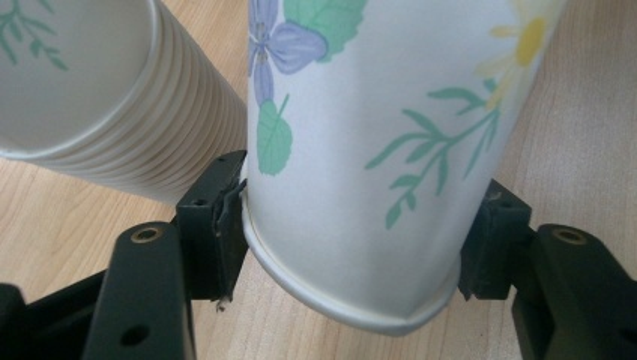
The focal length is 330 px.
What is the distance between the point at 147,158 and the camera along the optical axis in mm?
116

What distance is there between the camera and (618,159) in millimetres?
159

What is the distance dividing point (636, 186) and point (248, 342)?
0.668ft

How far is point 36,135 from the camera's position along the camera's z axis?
3.50 inches

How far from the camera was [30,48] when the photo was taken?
7.3 cm

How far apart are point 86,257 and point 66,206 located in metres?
0.038

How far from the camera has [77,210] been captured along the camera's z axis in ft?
0.665

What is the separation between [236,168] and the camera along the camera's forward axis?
9.1 centimetres

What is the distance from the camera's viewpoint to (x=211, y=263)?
0.075 meters

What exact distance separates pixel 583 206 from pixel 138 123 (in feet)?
0.638

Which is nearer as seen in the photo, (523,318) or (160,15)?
(523,318)

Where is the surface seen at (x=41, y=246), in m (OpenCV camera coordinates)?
(-0.172, 0.041, 0.200)

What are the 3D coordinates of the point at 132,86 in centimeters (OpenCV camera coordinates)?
(-5.4, -2.8, 9.5)

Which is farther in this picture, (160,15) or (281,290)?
(281,290)

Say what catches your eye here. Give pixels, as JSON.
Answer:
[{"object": "cup wall", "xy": [361, 164]}]

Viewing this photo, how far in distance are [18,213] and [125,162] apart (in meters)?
0.164

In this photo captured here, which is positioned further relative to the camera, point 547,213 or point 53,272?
point 53,272

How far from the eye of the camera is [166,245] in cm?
6.3
